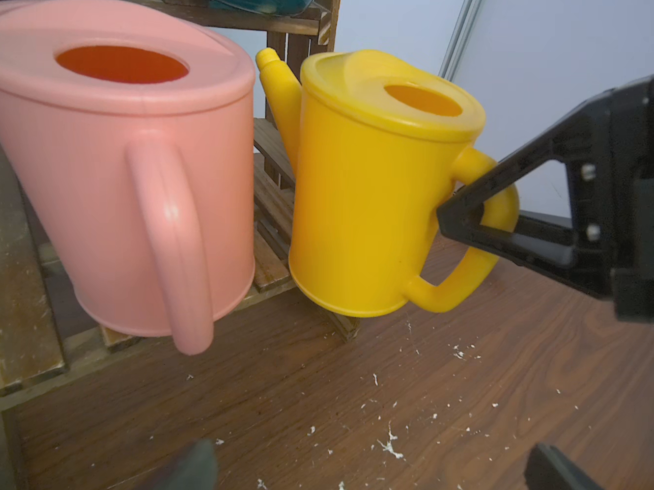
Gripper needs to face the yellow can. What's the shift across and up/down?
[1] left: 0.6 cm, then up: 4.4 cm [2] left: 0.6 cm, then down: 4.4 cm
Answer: [1]
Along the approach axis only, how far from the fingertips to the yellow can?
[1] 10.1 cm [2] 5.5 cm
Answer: [1]
